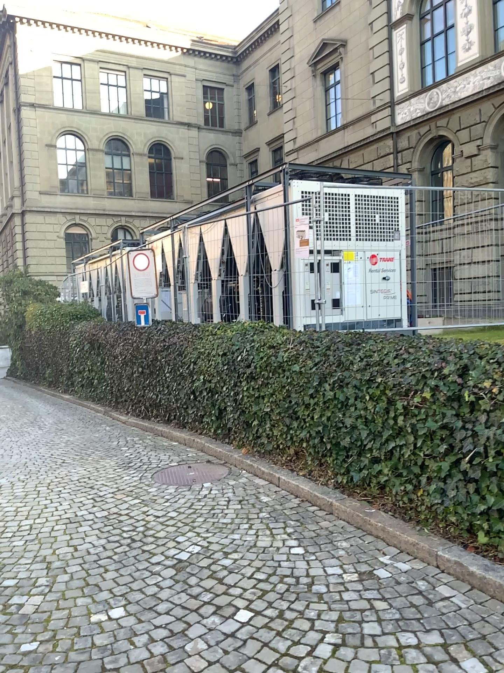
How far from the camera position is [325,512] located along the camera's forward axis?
13.1 ft

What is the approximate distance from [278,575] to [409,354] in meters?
1.73

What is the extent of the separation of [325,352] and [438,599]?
7.29ft

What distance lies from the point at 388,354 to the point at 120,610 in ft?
8.01

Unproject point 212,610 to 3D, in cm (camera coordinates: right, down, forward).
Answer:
(-20, 145, 288)

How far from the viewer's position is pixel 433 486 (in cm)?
350

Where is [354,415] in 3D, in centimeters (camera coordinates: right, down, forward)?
(78, 65, 421)

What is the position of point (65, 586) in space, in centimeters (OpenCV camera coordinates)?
(-106, 146, 318)

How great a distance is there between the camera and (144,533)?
382 centimetres

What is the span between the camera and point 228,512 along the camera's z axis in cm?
411

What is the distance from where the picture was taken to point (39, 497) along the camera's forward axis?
4.62 m

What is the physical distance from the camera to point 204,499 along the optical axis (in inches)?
173

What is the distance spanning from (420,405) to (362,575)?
116 centimetres

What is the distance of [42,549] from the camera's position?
3660 millimetres

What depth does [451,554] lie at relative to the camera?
3.17 m

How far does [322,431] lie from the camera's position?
4559 mm

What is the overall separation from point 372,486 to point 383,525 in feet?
1.43
